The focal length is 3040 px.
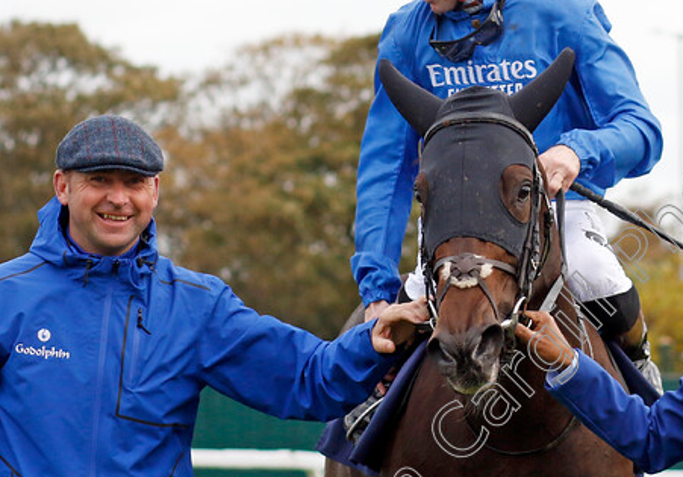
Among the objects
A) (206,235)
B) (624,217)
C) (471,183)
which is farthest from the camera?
(206,235)

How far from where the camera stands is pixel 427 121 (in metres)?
7.29

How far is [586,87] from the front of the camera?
26.9 ft

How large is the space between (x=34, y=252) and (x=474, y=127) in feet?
3.43

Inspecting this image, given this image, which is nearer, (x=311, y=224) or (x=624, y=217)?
(x=624, y=217)

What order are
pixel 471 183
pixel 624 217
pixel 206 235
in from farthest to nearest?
1. pixel 206 235
2. pixel 624 217
3. pixel 471 183

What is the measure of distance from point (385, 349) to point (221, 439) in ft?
58.8

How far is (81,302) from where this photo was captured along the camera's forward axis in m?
6.79

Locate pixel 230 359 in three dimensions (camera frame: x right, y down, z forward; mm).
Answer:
(-261, 286, 7199)

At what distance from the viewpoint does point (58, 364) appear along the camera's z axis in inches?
262

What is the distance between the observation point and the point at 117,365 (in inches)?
264

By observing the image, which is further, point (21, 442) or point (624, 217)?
point (624, 217)

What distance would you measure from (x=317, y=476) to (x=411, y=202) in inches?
357

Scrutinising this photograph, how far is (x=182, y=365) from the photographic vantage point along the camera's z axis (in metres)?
6.96

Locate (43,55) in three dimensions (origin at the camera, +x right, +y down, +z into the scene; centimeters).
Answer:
(-590, -363, 6053)

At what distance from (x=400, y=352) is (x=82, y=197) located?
100 centimetres

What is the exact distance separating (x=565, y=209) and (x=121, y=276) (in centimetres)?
170

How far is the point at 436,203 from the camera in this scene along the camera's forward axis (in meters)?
6.61

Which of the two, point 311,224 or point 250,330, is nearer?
point 250,330

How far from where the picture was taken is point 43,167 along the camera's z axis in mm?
58026

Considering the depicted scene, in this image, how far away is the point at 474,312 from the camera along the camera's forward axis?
620cm

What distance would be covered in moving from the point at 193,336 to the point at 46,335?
46 cm

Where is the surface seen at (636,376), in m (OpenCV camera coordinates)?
(0.80, 0.37, 8.21)
